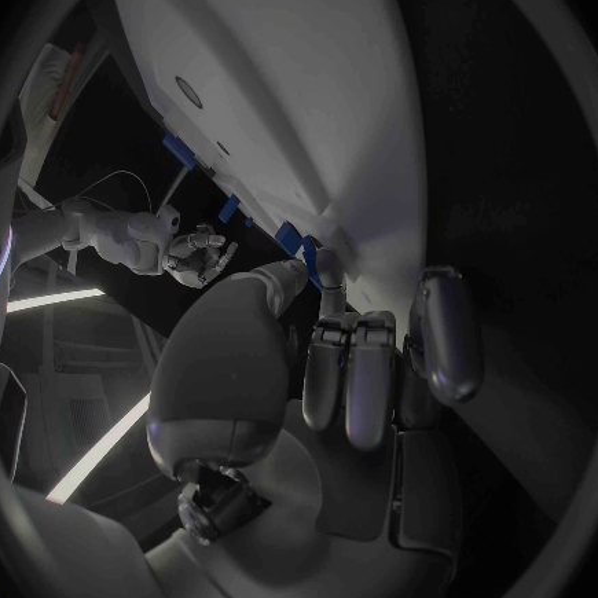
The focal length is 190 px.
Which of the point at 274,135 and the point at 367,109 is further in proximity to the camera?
the point at 274,135

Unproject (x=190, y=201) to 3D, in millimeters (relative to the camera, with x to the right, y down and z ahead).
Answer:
(-721, -517, 1051)

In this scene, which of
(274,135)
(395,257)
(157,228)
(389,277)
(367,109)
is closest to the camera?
(367,109)

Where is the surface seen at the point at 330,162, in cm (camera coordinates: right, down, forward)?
(1.2, -4.3, 6.5)

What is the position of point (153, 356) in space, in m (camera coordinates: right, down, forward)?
(-1.817, 0.585, 1.874)

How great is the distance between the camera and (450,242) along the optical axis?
0.053 meters

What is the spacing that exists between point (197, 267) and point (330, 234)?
32.2 centimetres

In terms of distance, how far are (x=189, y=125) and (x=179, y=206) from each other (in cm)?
115.2

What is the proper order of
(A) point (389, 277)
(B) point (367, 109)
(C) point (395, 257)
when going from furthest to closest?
(A) point (389, 277) → (C) point (395, 257) → (B) point (367, 109)

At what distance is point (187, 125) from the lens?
139 mm

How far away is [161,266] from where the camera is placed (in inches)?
12.34

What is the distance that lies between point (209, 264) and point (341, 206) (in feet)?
1.094

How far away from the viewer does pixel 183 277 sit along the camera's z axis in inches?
13.09

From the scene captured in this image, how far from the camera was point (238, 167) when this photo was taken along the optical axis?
0.439 feet

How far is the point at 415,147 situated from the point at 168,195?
4.401ft

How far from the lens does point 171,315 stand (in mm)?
1266

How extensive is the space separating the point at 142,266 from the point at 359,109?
405 millimetres

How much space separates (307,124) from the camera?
5.5 cm

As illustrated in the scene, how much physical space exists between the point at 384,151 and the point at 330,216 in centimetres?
6.4

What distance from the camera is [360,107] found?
1.41 inches

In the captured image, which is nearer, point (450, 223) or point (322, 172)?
point (450, 223)

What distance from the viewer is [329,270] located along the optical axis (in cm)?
12.6
